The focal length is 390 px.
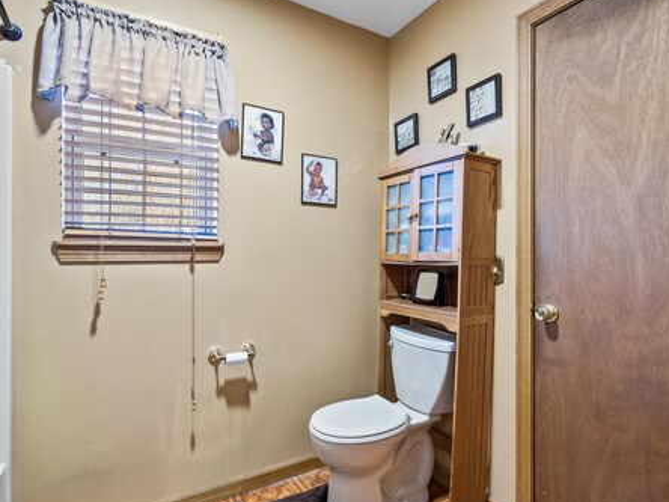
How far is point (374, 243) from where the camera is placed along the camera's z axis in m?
2.22

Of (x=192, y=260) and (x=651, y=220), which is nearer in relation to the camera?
(x=651, y=220)

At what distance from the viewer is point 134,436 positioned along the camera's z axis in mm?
1609

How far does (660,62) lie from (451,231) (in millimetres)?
818

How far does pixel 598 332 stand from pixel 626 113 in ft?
2.38

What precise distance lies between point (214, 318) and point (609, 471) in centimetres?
164

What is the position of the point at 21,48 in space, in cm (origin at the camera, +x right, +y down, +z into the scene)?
(-112, -72, 150)

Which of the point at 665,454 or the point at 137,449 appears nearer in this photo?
the point at 665,454

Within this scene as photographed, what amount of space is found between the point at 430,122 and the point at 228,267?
1.25 m

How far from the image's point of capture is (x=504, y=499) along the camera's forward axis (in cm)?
156

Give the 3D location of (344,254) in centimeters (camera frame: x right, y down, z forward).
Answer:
(6, 2, 213)

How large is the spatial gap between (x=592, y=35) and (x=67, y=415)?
7.76 ft

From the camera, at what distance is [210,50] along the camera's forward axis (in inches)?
70.3

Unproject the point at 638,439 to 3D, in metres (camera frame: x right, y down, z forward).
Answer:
(0.99, 0.61, 1.18)

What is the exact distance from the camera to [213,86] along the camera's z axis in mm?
1779

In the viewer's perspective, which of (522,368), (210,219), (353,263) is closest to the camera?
(522,368)

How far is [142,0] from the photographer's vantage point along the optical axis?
1.70 meters

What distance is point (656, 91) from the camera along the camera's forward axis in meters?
1.18

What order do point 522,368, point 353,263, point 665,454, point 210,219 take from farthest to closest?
1. point 353,263
2. point 210,219
3. point 522,368
4. point 665,454

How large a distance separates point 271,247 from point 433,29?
136 centimetres

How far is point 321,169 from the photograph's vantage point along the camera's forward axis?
2066 millimetres

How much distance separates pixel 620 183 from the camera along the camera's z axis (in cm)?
126
